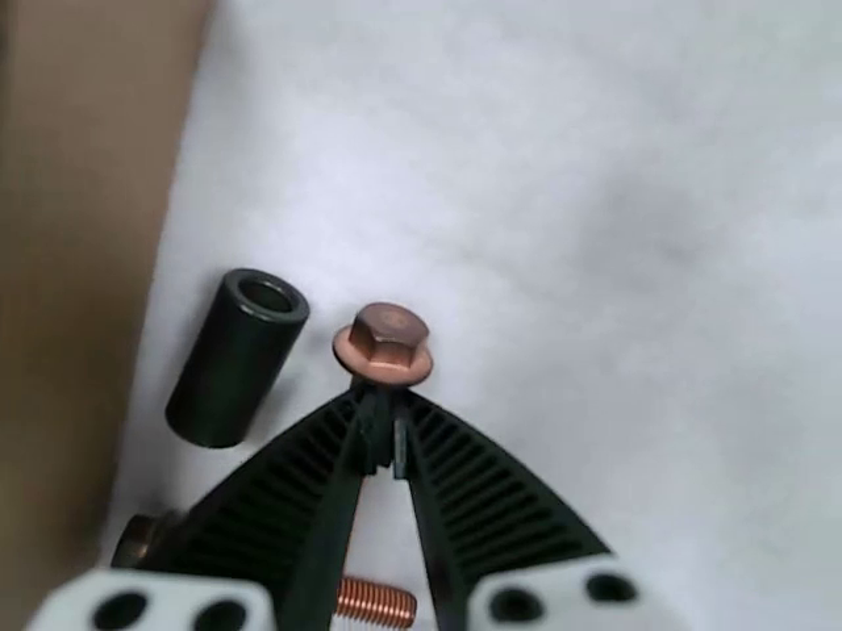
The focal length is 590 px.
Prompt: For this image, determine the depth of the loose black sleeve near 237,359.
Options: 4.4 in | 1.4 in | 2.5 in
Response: 4.4 in

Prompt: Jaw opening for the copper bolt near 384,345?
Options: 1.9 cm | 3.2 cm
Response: 1.9 cm

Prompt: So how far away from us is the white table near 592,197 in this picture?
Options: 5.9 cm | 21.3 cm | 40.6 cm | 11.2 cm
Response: 11.2 cm

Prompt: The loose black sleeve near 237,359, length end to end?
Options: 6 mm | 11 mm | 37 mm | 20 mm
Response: 37 mm

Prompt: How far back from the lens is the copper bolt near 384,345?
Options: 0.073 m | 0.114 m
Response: 0.114 m

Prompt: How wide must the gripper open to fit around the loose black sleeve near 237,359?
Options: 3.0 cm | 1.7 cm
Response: 1.7 cm

